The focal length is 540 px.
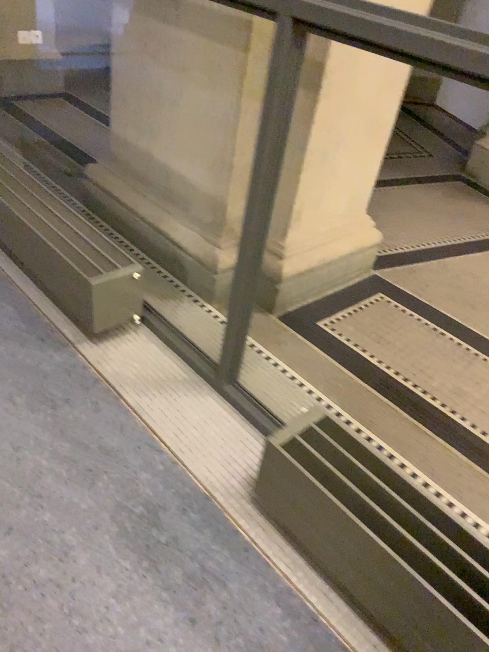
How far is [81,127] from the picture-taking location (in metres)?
3.70

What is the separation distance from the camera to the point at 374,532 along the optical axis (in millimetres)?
1144

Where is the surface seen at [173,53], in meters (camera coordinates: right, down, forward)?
(-0.27, -1.01, 2.06)

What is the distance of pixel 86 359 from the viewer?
1.84m

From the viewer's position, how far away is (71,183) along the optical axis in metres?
2.96

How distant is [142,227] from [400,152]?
2.57m

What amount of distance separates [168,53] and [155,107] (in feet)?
0.72

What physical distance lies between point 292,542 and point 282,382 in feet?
2.11

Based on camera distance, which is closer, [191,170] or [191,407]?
[191,407]

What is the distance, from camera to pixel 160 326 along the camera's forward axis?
194 centimetres

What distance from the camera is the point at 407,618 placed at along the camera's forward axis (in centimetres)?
113

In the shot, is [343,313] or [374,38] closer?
[374,38]

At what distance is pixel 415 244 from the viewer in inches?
113

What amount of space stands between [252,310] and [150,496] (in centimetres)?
60

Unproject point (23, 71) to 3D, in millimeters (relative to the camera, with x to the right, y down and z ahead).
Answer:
(-1621, -1820, 3965)

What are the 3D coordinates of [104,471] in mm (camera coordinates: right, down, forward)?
(-383, 419, 1484)

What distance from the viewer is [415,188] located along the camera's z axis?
3.68 metres

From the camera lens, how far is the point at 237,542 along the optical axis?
138cm

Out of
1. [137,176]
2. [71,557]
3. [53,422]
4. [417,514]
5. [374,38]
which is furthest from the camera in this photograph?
[137,176]

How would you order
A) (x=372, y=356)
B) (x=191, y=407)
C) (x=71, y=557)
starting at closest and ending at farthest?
(x=71, y=557) → (x=191, y=407) → (x=372, y=356)

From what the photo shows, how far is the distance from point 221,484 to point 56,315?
0.92 metres

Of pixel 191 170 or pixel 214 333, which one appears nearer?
pixel 214 333

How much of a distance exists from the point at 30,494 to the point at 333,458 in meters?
0.78
